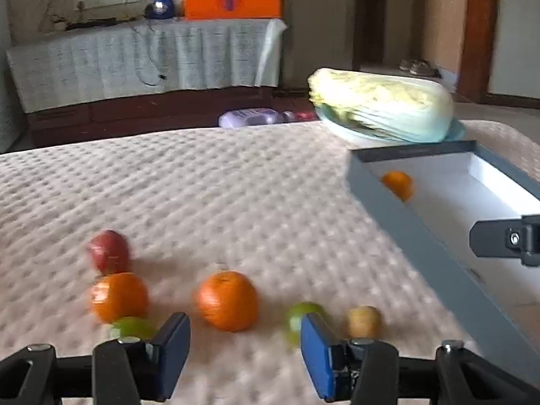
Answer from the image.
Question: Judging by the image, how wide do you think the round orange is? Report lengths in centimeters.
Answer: ~4.0 cm

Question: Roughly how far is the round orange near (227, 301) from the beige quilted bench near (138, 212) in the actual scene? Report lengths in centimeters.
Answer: ~17.4 cm

